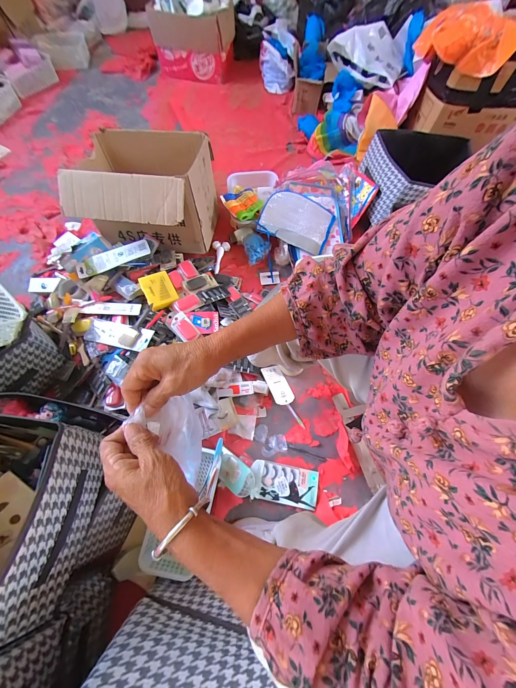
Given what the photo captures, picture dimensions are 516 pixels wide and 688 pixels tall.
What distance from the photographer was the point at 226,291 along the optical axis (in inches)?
33.77

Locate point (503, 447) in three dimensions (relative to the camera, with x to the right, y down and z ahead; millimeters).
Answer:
(136, 57, 140)

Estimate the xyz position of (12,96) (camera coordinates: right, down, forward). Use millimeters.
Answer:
(-1259, -1269, 1287)

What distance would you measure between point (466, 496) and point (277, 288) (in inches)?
30.51

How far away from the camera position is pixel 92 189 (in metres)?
0.71

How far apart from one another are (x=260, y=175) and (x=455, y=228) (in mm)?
1087

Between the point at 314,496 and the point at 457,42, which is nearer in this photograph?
the point at 314,496

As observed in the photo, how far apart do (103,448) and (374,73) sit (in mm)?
1866

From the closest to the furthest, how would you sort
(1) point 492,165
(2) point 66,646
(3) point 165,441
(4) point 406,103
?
(1) point 492,165 < (3) point 165,441 < (2) point 66,646 < (4) point 406,103

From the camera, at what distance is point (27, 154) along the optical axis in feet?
3.85

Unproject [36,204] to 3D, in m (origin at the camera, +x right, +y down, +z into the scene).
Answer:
(-0.919, -0.579, 1.044)

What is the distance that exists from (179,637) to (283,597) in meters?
0.34

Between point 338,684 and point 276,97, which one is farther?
point 276,97

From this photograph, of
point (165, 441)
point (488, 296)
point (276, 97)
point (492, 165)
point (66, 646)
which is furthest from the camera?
point (276, 97)

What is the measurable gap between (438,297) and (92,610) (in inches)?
33.23

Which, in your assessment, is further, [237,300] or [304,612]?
[237,300]

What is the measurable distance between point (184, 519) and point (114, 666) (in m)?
0.31

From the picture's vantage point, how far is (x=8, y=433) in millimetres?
493

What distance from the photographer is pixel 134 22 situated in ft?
5.12

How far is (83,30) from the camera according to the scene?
1518mm

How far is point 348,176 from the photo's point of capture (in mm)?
1016

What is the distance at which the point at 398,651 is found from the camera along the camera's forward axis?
0.17 m

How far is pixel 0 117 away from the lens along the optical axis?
4.169 feet
